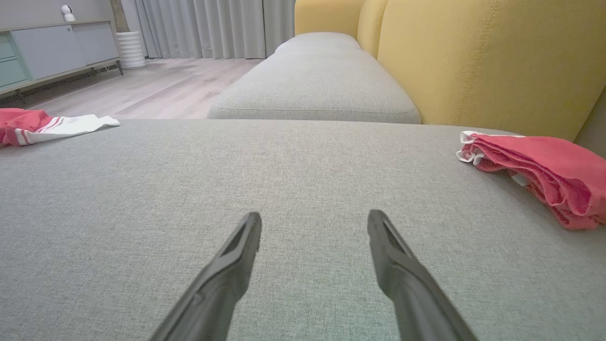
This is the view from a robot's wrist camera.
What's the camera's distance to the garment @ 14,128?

around 0.356 meters

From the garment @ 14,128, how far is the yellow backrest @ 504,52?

around 0.802 meters

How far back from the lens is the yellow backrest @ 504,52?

around 0.506 meters

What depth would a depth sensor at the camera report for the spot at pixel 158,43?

around 3.744 meters

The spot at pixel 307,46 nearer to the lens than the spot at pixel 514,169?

no

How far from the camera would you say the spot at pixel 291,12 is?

around 3.472 meters

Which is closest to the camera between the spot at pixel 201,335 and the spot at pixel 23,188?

the spot at pixel 201,335

